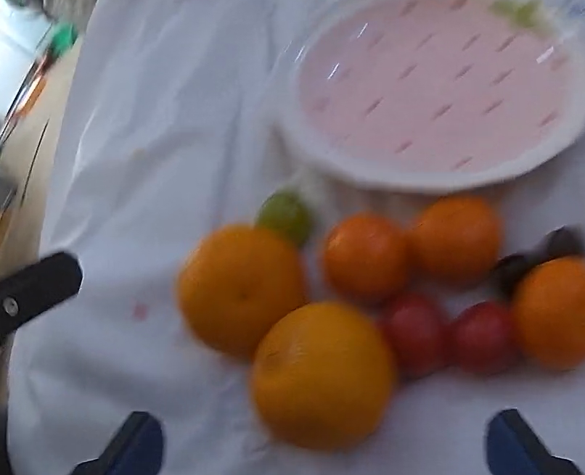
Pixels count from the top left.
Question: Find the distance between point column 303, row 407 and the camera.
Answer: 15.8 cm

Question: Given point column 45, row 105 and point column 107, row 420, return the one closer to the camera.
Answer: point column 107, row 420

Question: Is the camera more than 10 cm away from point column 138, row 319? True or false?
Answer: true

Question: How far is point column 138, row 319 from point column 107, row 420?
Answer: 6.3 cm

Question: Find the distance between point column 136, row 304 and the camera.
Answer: 25.9 cm

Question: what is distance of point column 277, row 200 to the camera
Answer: 23.9 cm

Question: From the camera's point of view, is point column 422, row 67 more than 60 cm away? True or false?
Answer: false

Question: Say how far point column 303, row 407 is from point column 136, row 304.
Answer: 14.3 cm

